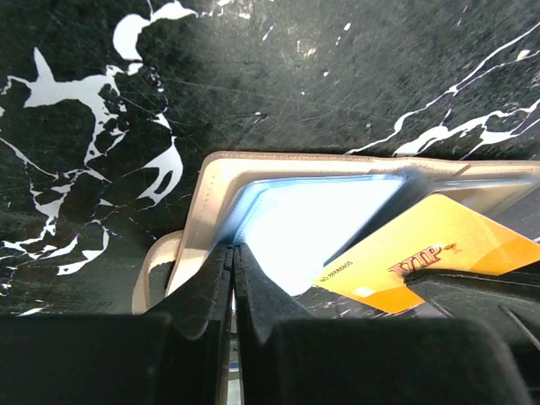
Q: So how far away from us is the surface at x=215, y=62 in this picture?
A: 8.4 centimetres.
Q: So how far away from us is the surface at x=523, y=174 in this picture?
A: 17.3 centimetres.
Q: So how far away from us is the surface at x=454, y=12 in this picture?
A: 9.4 centimetres.
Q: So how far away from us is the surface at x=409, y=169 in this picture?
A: 14.3 centimetres.
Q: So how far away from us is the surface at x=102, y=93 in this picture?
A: 8.1 centimetres.
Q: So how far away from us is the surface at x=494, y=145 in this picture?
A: 15.4 centimetres.
